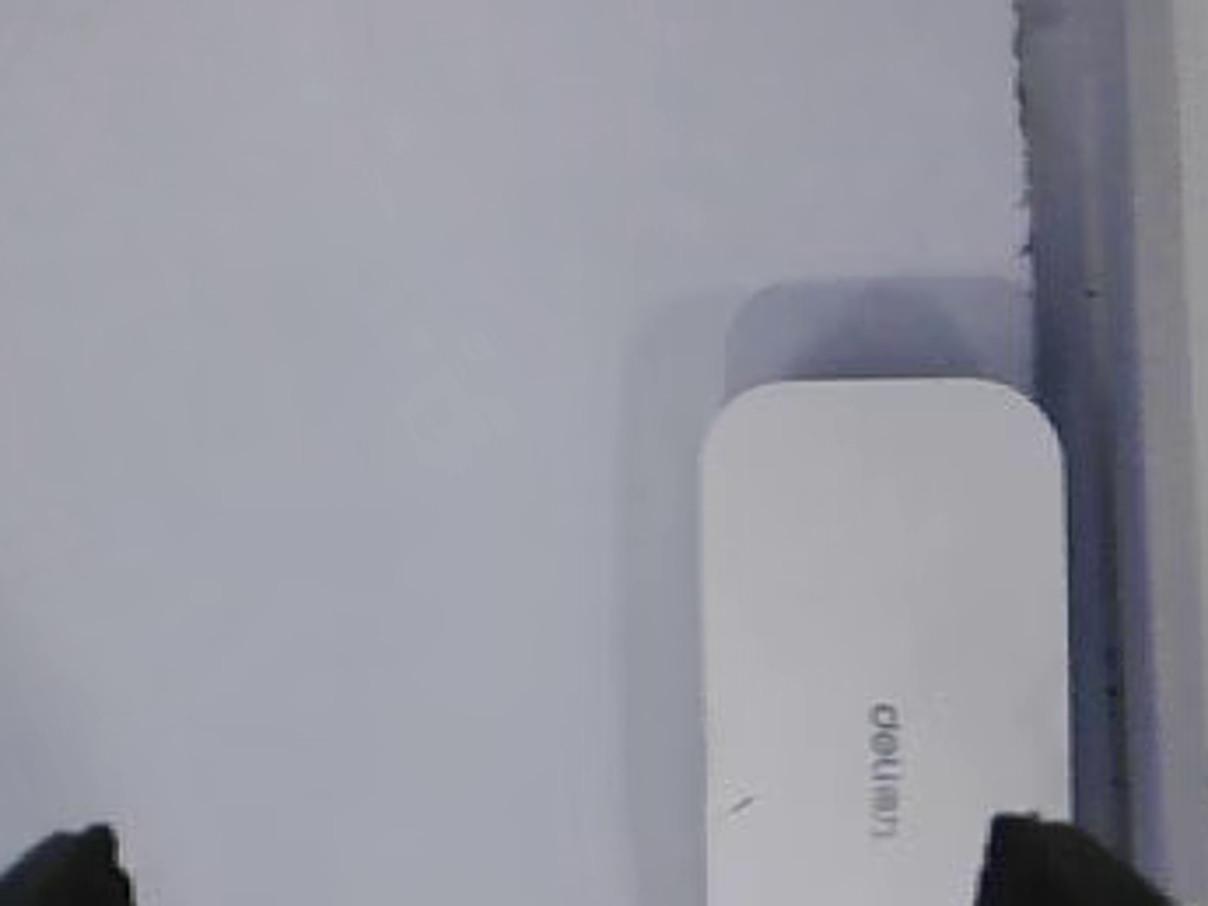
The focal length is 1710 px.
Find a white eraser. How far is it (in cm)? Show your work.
Pixel: (887, 585)
Edges: (708, 763), (1069, 757)
Apparent size = √((1069 - 708)² + (763 - 757)²) = 361 px
Actual size ≈ 6.0 cm
Distance = focal length × actual size / apparent size = 1710 × 6.0 / 361 = 28.4 cm
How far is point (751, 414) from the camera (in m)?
0.298
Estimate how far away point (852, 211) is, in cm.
32.1
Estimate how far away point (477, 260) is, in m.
0.331
